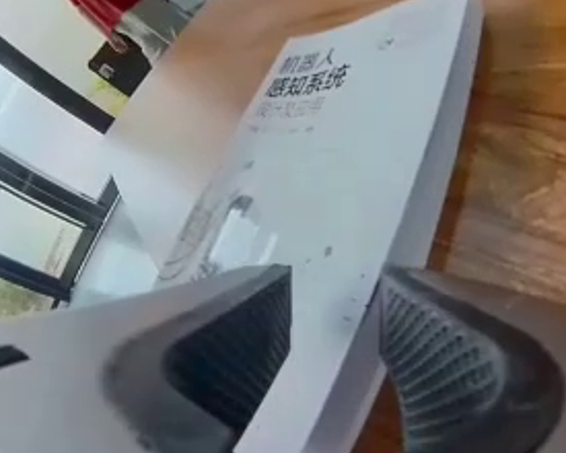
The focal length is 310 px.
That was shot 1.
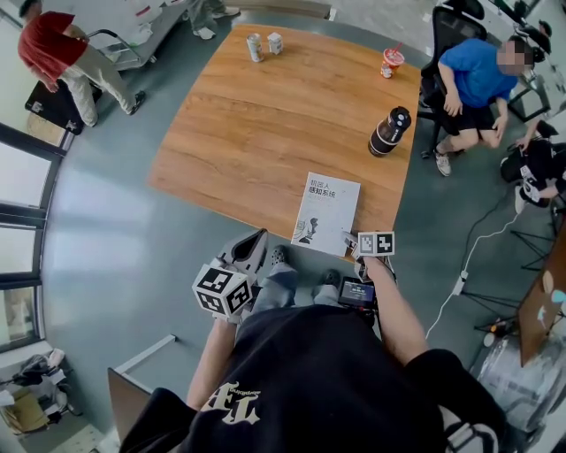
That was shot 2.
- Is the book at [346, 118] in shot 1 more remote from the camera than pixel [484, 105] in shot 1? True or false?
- True
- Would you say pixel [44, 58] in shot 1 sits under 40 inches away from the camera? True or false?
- False
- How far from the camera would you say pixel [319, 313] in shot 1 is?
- Approximately 5.7 inches
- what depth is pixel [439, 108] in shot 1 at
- Approximately 5.0 inches
